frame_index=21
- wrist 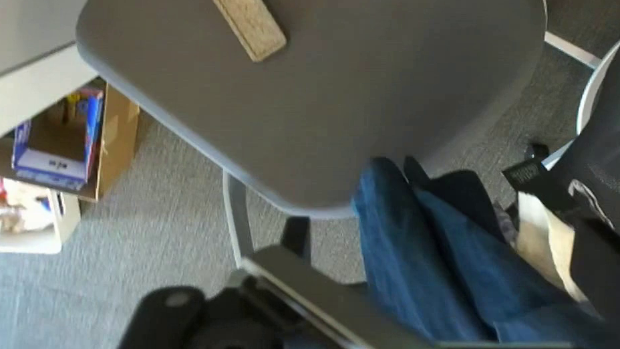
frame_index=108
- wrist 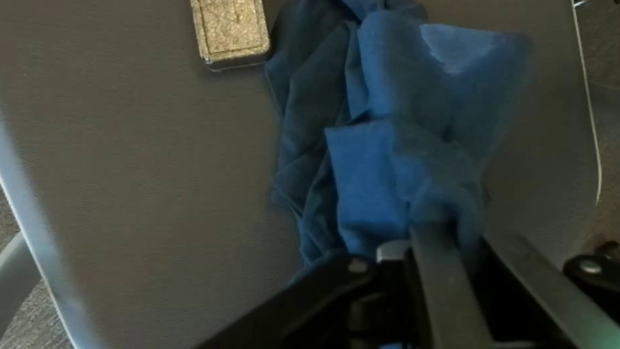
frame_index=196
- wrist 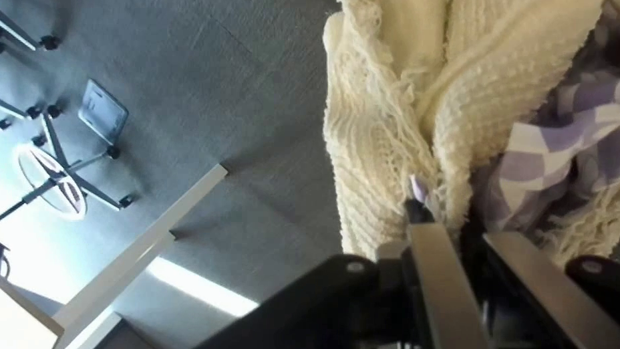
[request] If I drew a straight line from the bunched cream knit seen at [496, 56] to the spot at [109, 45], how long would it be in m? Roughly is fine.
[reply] 2.60 metres
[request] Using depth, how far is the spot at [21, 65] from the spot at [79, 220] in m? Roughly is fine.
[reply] 1.26 metres
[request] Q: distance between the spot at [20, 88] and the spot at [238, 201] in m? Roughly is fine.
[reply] 1.59 metres
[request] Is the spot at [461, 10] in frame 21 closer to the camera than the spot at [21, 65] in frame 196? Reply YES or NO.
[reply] YES
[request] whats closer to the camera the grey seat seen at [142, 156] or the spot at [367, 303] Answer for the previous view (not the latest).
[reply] The spot at [367, 303]
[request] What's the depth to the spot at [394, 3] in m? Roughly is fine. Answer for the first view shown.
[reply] 0.59 metres
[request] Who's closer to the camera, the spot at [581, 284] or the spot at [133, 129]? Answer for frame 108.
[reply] The spot at [581, 284]
